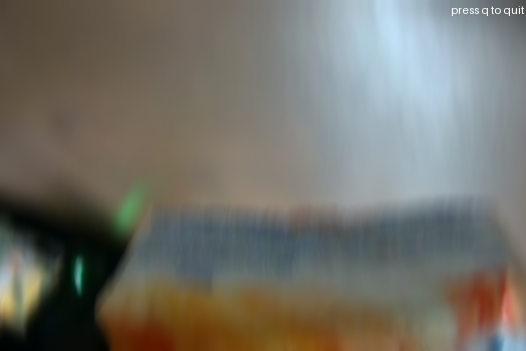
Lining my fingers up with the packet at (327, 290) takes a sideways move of 0.1 inches right.
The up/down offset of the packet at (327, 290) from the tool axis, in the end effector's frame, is 1.1 inches up.
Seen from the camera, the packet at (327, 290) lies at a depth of 2.4 inches.
